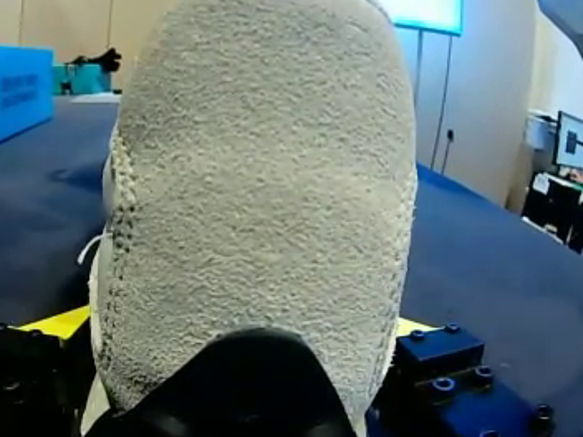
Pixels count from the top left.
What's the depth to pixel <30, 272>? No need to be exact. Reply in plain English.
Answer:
Seen from the camera, pixel <30, 272> lies at a depth of 15 cm.
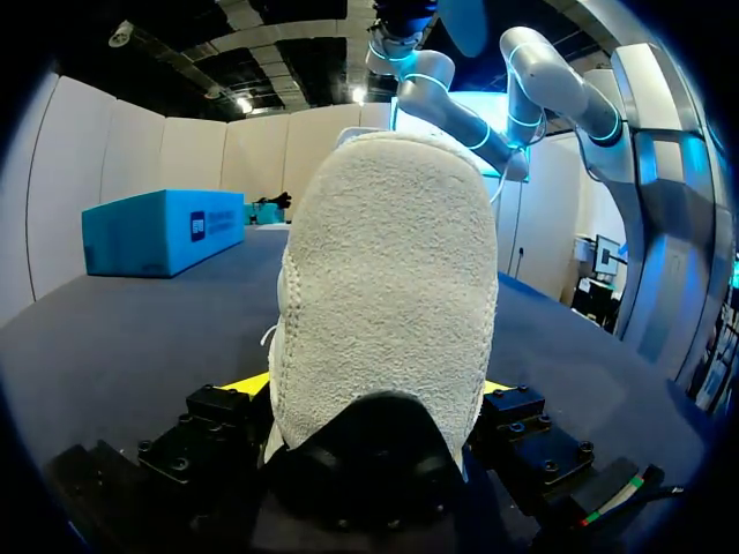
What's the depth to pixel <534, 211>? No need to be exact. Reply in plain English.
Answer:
Seen from the camera, pixel <534, 211> lies at a depth of 199 cm.
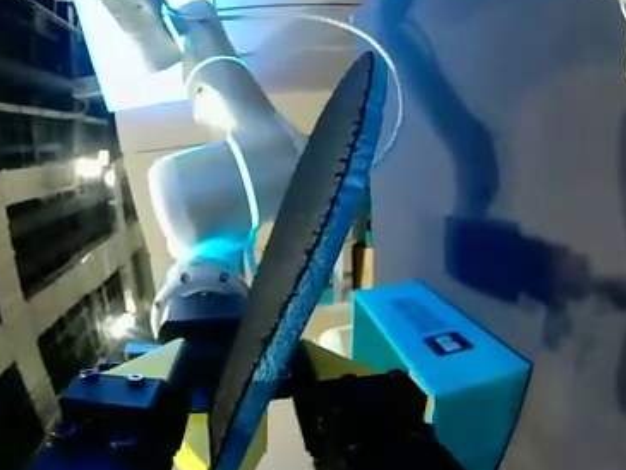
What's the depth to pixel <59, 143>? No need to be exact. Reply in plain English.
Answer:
Seen from the camera, pixel <59, 143> lies at a depth of 414 cm.
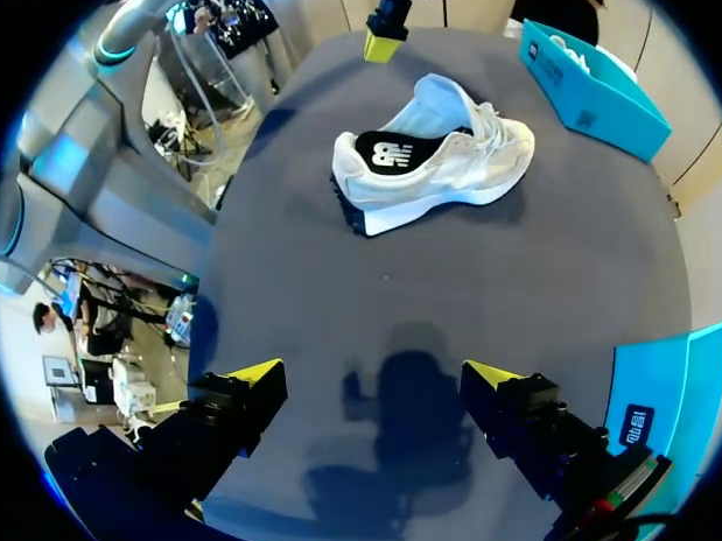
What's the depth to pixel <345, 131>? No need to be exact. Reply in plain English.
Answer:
Seen from the camera, pixel <345, 131> lies at a depth of 38 cm.
